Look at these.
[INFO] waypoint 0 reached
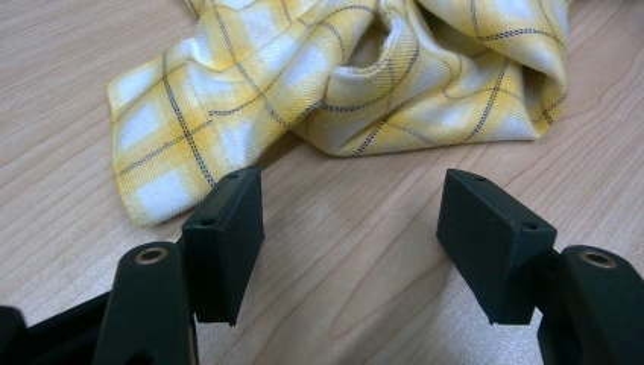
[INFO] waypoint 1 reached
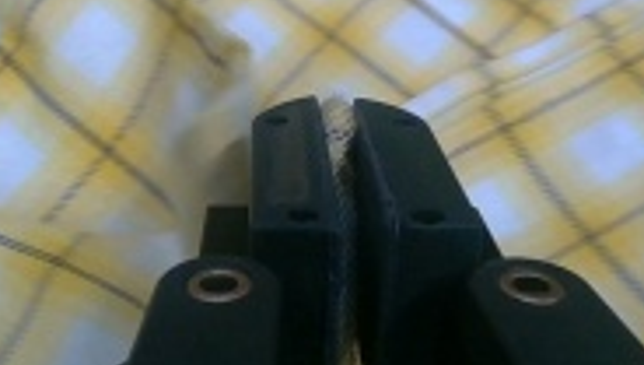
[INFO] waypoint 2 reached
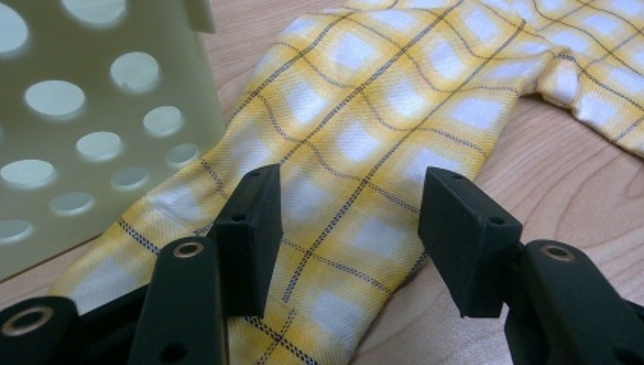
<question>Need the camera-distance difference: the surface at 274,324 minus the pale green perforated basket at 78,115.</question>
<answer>2.2 centimetres</answer>
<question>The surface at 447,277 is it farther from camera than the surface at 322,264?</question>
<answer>no</answer>
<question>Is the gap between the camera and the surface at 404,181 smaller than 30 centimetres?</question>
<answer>yes</answer>
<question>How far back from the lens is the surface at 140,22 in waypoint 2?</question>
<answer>6.1 centimetres</answer>
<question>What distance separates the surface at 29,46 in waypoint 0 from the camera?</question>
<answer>14.7 centimetres</answer>
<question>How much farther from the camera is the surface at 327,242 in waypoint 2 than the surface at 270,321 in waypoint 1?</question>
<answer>3.8 centimetres</answer>
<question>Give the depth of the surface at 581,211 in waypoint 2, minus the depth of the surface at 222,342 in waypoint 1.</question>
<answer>5.4 centimetres</answer>
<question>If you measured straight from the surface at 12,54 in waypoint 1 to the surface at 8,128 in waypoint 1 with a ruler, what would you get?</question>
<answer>1.7 centimetres</answer>
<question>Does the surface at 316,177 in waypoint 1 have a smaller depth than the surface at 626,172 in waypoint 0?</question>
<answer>yes</answer>
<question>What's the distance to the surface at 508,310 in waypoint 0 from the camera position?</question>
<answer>7.0 centimetres</answer>
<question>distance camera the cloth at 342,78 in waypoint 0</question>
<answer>9.5 centimetres</answer>
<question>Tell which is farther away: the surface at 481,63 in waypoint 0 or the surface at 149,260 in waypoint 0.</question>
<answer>the surface at 481,63 in waypoint 0</answer>
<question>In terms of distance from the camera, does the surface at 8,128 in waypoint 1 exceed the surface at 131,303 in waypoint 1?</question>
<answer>yes</answer>
